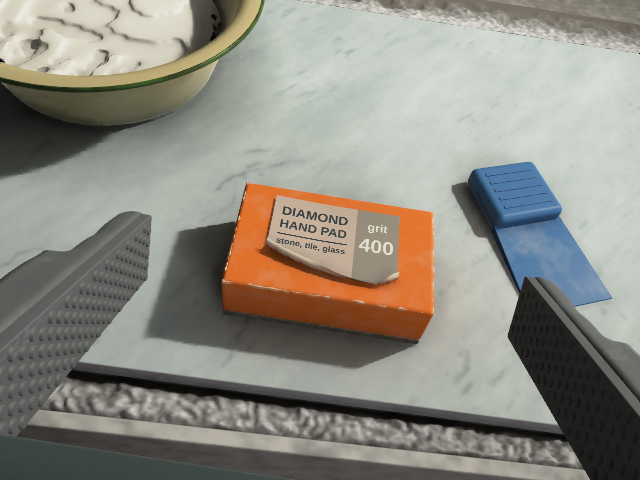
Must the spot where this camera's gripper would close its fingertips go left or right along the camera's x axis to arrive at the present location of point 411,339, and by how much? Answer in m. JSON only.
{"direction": "right", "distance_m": 0.039}

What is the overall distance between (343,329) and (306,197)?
6.7 centimetres

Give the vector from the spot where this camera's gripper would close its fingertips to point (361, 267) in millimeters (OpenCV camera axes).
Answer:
(14, 0, 63)

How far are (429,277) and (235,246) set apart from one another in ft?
0.29

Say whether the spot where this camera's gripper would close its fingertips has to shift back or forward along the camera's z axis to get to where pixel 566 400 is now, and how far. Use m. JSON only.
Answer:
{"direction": "back", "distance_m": 0.049}

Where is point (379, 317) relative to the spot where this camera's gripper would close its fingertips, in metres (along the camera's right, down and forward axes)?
(0.022, 0.022, 0.060)

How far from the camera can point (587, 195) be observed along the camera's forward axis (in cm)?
35.8

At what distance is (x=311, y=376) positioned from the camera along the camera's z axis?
0.883 feet

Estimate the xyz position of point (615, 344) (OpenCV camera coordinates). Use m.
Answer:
(0.080, 0.028, 0.161)

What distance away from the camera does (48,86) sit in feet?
0.93

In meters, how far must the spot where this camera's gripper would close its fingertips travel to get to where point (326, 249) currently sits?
0.07

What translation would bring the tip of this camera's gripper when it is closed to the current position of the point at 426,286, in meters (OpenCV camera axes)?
(0.043, 0.008, 0.061)

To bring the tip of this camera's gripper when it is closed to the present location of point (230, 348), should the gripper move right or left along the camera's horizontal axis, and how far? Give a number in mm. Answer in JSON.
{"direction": "left", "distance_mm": 46}

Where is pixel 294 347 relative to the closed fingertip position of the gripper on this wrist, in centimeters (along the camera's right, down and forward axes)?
(-1.7, 3.7, 6.9)

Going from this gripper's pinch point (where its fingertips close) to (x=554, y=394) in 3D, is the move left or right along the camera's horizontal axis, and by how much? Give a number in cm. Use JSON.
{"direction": "right", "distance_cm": 6.1}

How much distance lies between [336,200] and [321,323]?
6.1 cm

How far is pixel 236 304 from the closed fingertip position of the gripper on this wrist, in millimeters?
80

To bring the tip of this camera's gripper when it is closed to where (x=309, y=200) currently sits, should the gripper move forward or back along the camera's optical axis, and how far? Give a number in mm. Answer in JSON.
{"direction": "forward", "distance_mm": 84}

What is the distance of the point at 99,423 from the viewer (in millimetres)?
254

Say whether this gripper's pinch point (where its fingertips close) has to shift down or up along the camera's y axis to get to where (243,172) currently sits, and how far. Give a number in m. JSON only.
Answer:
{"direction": "up", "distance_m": 0.051}
